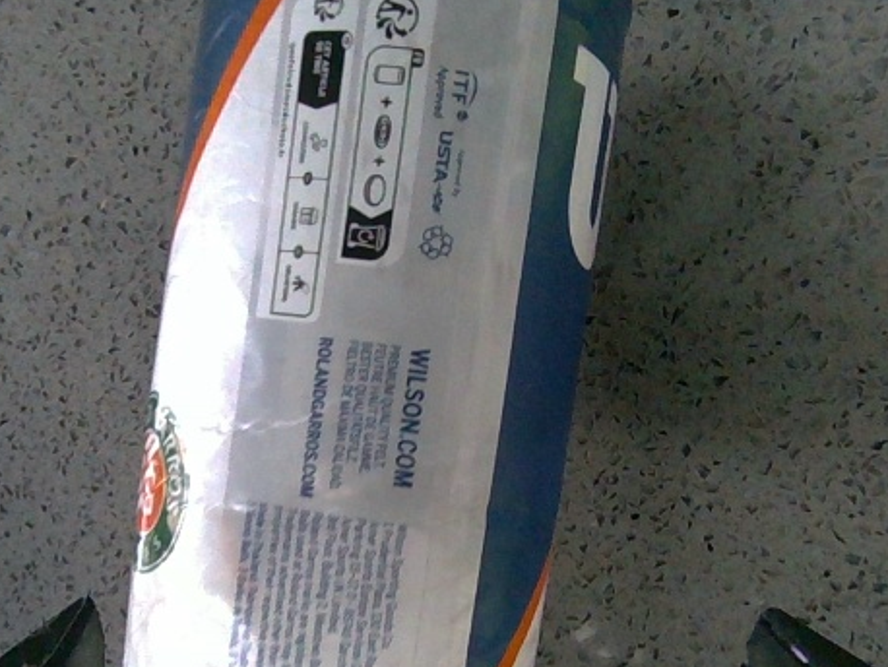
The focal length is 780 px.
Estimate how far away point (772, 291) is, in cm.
15.4
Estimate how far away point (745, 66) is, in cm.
15.5
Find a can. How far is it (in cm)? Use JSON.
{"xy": [398, 142], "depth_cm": 9.4}
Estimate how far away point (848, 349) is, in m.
0.151
